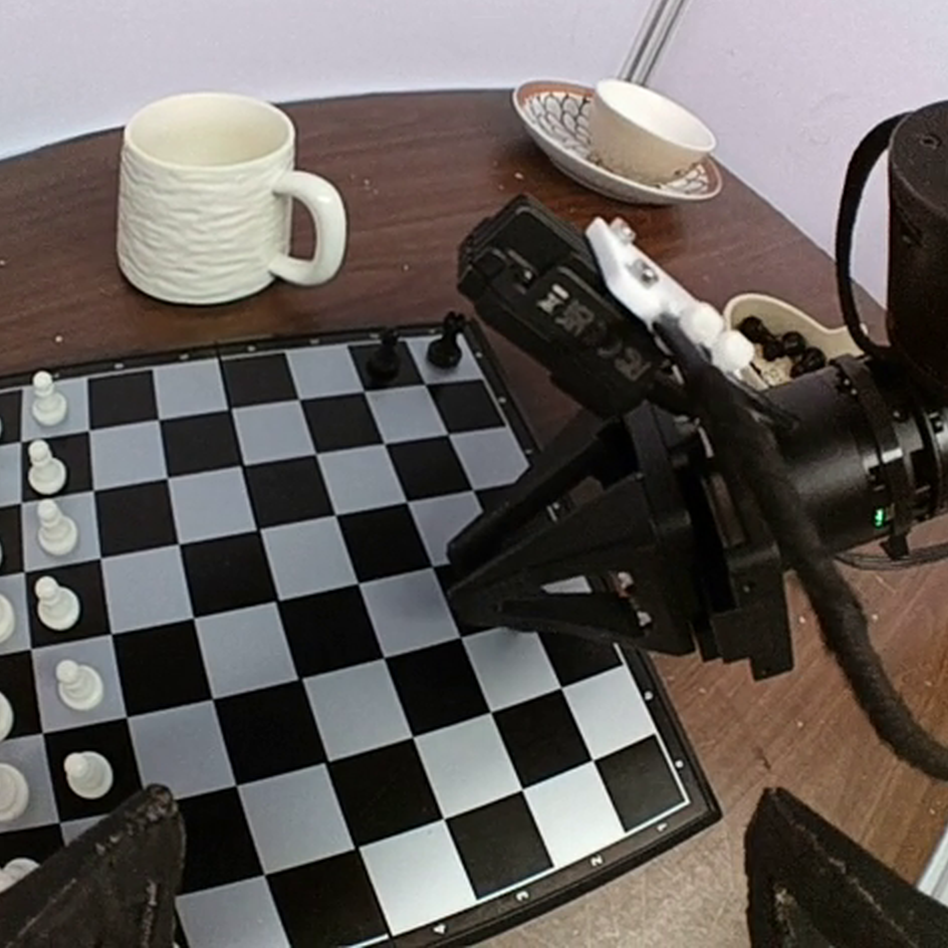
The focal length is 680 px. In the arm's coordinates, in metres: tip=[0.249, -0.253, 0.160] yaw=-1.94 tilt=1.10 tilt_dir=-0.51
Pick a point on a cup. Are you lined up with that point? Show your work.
Cup: pixel (211, 185)
Going straight down, the gripper lands at: (361, 884)
Gap right in the image ≈ -0.107 m
Gap up in the image ≈ 0.268 m
Image right, in the arm's axes = (cos(yaw), sin(yaw)) = (cos(-1.94), sin(-1.94)) = (-0.361, -0.933)
Image up, in the arm's axes = (-sin(yaw), cos(yaw)) = (0.933, -0.361)
Move = gap right × image right + gap up × image up = -0.107 × (-0.361, -0.933) + 0.268 × (0.933, -0.361) = (0.289, 0.003) m
Target = tip + move = (0.249, -0.253) + (0.289, 0.003) = (0.538, -0.250) m
Length of the move = √(0.289² + 0.003²) = 0.289 m
Lined up (within 0.02 m)? 0.289 ≥ 0.02, so no
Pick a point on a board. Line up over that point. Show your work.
Board: pixel (390, 776)
Going straight down, the gripper lands at: (361, 884)
Gap right in the image ≈ 0.009 m
Gap up in the image ≈ 0.039 m
Image right, in the arm's axes = (cos(yaw), sin(yaw)) = (cos(-1.94), sin(-1.94)) = (-0.361, -0.933)
Image up, in the arm's axes = (-sin(yaw), cos(yaw)) = (0.933, -0.361)
Move = gap right × image right + gap up × image up = 0.009 × (-0.361, -0.933) + 0.039 × (0.933, -0.361) = (0.033, -0.022) m
Target = tip + move = (0.249, -0.253) + (0.033, -0.022) = (0.282, -0.275) m
Length of the move = √(0.033² + (-0.022)²) = 0.040 m
Lined up already (within 0.02 m)? 0.040 ≥ 0.02, so no
